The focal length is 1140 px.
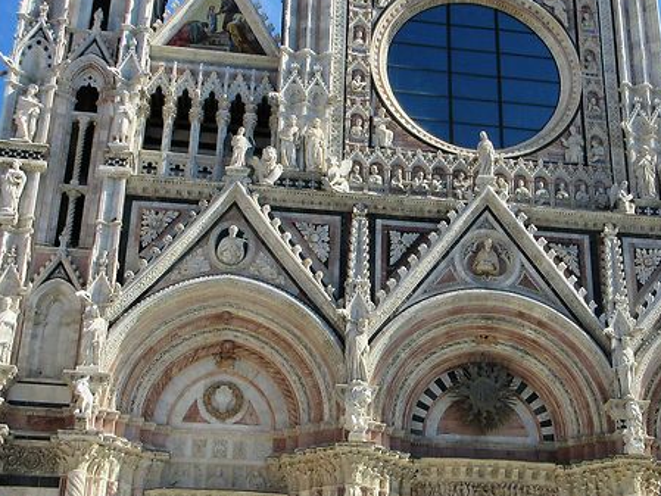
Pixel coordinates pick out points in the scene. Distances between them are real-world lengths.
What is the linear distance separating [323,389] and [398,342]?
151cm

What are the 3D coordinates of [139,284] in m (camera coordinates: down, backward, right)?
(0.59, -18.92, -3.10)

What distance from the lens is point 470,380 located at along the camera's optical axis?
1953 cm

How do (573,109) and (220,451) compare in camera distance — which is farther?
(573,109)

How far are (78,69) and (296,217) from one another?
495 centimetres

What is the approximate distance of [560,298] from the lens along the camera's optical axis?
1958 centimetres

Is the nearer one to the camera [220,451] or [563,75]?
[220,451]

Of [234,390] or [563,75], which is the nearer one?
[234,390]

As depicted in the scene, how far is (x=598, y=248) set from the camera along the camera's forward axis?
20.4 metres

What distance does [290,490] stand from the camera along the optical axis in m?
18.2

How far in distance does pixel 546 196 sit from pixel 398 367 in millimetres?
4612

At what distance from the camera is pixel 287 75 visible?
21.3 m

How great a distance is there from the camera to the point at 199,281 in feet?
62.2

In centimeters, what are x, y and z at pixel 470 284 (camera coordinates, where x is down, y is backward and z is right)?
(64, -1960, 242)

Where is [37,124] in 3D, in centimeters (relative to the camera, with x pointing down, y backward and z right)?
(-216, -2028, -507)

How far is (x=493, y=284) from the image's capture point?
64.5 ft

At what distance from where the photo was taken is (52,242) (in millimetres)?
19631

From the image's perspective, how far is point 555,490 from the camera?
18751 millimetres

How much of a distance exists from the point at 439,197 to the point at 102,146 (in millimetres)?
5988

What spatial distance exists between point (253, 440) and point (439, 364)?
338 cm

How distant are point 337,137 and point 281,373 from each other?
186 inches
